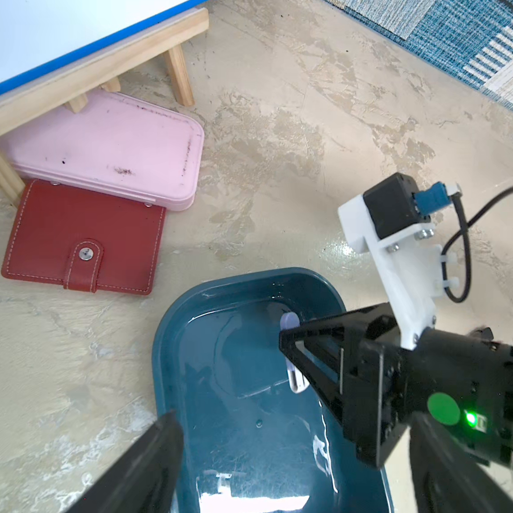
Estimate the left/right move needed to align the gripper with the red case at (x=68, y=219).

Approximately 7.4 inches to the left.

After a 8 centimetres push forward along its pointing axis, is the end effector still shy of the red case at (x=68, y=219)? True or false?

true

